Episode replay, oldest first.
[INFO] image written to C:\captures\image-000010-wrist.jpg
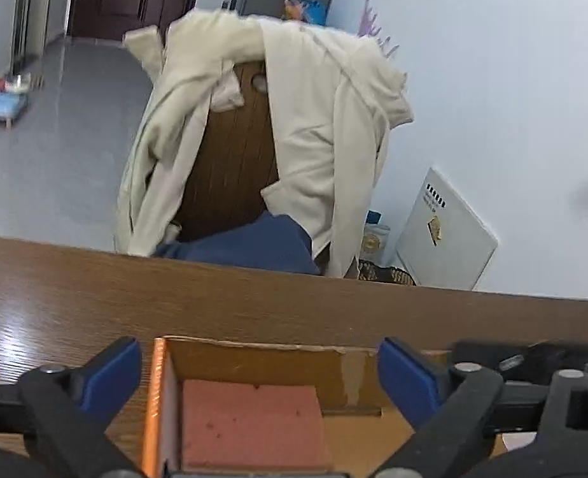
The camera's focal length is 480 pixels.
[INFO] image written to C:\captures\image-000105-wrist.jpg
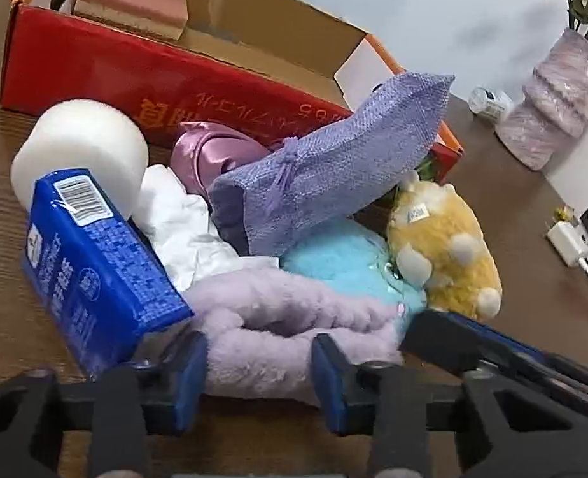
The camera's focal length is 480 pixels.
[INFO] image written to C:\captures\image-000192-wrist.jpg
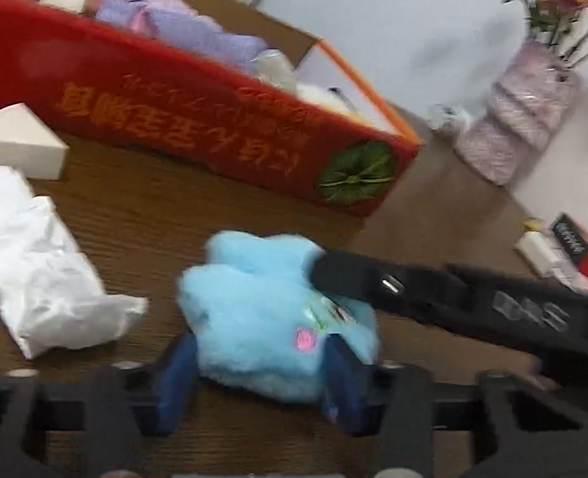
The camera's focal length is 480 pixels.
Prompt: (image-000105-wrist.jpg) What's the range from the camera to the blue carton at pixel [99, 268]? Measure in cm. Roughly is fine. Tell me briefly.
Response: About 15 cm from the camera.

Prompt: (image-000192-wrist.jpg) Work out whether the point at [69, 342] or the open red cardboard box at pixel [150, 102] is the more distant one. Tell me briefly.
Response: Looks like the open red cardboard box at pixel [150, 102].

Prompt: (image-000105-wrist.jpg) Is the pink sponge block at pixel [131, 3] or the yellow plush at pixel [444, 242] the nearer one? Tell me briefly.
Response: It looks like the yellow plush is nearer.

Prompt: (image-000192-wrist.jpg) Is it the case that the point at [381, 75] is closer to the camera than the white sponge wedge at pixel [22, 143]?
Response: nope

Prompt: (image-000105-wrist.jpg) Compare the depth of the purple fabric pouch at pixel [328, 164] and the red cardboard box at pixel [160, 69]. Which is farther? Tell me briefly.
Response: The red cardboard box is farther.

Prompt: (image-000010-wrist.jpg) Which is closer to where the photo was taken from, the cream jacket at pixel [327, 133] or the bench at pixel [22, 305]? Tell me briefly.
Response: The bench, by the look of it.

